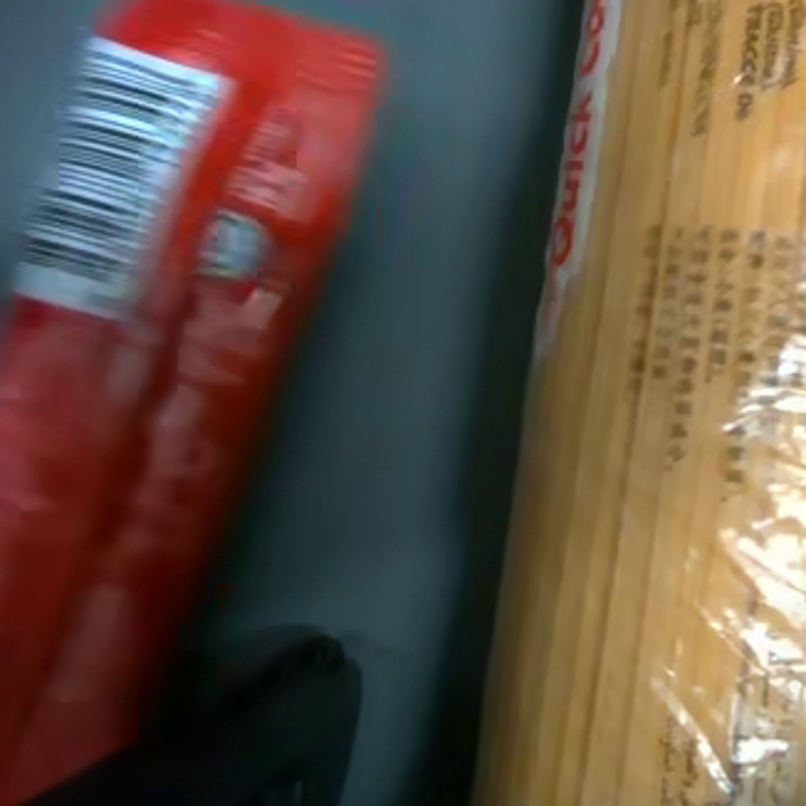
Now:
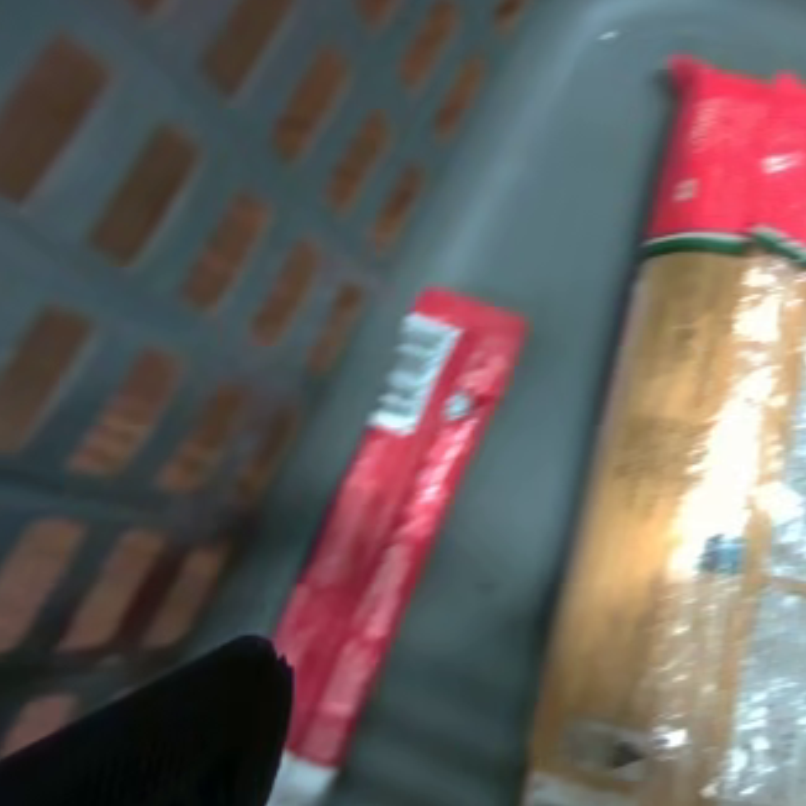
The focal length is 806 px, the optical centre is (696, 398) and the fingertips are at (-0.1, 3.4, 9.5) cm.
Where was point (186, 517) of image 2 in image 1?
out of view
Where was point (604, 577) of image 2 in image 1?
[626, 649]
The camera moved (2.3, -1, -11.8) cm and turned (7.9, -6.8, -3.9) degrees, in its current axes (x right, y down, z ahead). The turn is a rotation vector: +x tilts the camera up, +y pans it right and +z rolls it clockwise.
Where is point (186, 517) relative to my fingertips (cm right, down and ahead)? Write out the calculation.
Same point in image 1: out of view, so can't triangulate
Depth by eye ≈ 18.4 cm
Right of the camera ≈ -11.8 cm
Down from the camera ≈ 2.8 cm
From the fingertips = (right, down, depth) - fingertips = (-11.8, 2.8, 18.4) - (-0.1, 3.4, 9.5) = (-11.7, -0.6, 8.9) cm
Between the fingers? no
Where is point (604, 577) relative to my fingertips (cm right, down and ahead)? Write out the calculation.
Same point in image 1: (626, 649)
Lens distortion: small
Without the rotation = (626, 649) rotated by (-7.9, 6.8, 3.9) degrees = (699, 773)
Disparity in y = 773 - 577 = 196 px
Pixels from centre = 773 - 398 = 375 px
Depth = (focal length · move down - pixels from centre · move ahead) / disparity = (806 · (-1) - 375 · (-11.8)) / 196 = (-806 - (-4425)) / 196 = 3619 / 196 = 18.5 cm
Right of the camera = (x - centre x) · depth / focal length = (604 - 696) · 18.5 / 806 = -2.1 cm
Down from the camera = (y - centre y) · depth / focal length = (577 - 398) · 18.5 / 806 = 4.1 cm
From the fingertips = (right, down, depth) - fingertips = (-2.1, 4.1, 18.5) - (-0.1, 3.4, 9.5) = (-2.0, 0.7, 9.0) cm
Between the fingers? no
